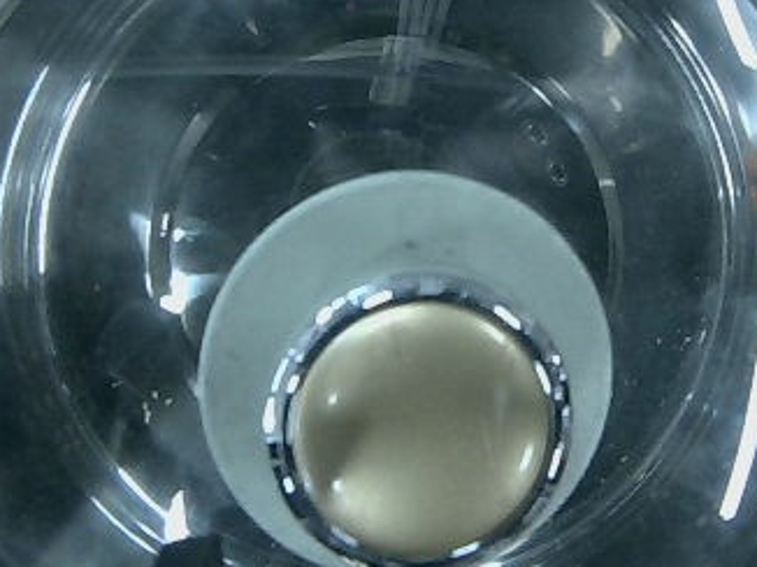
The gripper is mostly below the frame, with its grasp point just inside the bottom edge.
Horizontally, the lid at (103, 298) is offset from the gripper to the left.
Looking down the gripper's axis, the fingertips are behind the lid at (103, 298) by 0.114 m.
